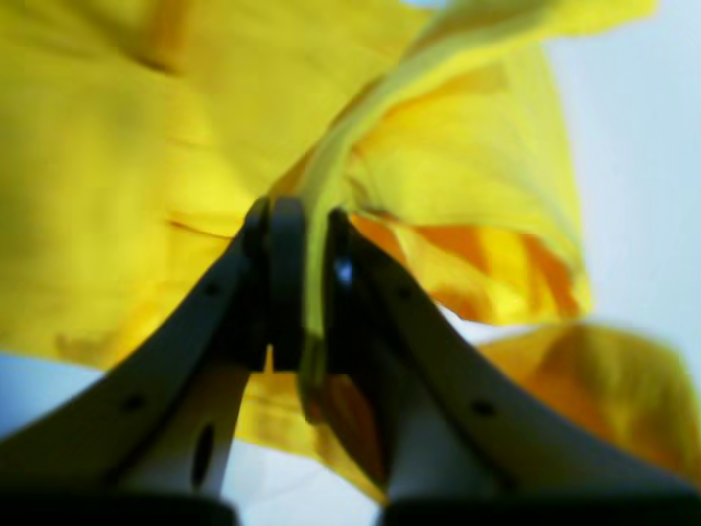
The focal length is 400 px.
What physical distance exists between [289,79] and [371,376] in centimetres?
16.2

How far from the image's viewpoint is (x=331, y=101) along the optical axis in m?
0.198

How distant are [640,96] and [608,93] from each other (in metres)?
0.022

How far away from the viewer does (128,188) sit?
0.638 feet

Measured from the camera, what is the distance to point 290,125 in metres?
0.195

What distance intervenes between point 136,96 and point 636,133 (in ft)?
0.949

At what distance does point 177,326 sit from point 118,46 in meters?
0.175

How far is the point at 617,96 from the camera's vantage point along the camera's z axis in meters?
0.255

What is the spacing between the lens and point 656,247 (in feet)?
0.960

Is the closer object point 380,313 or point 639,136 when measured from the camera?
point 380,313

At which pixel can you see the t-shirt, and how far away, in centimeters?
(20,147), 18.3 centimeters

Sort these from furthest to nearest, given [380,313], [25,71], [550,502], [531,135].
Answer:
[531,135] > [25,71] > [380,313] > [550,502]

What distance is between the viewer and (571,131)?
0.253m

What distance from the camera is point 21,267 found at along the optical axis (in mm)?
196

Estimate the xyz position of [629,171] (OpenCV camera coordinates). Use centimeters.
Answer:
(17.3, -5.8, 27.1)

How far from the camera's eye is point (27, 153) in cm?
18.5

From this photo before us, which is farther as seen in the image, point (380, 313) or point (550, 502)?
point (380, 313)

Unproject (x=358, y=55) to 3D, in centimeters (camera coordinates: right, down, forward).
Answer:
(0.3, -10.2, 19.8)
